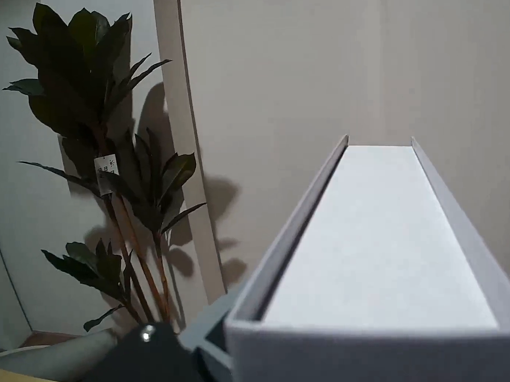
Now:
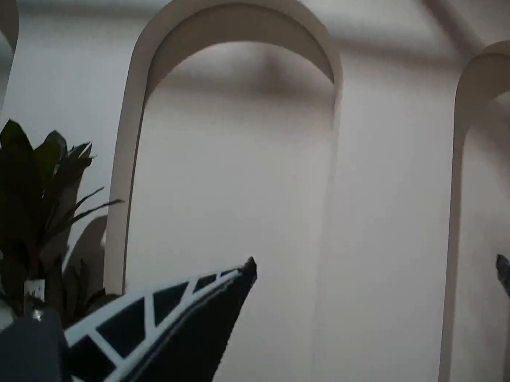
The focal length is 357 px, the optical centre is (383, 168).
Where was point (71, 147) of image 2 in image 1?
[113, 23]
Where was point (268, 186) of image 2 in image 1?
[319, 30]
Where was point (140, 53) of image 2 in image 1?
out of view
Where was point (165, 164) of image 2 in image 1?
[211, 23]
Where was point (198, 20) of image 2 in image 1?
out of view
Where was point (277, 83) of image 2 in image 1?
out of view
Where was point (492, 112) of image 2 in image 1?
out of view
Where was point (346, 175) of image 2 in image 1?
[399, 1]
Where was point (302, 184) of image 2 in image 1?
[355, 22]
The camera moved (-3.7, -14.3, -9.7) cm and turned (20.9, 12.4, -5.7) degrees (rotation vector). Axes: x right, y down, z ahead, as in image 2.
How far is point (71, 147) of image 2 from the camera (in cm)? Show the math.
Same point in image 1: (113, 23)
Lens distortion: too large to triangulate
Depth by eye ≈ 111.3 cm
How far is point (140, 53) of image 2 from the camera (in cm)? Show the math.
Same point in image 1: out of view, so can't triangulate
Depth by eye ≈ 126.3 cm
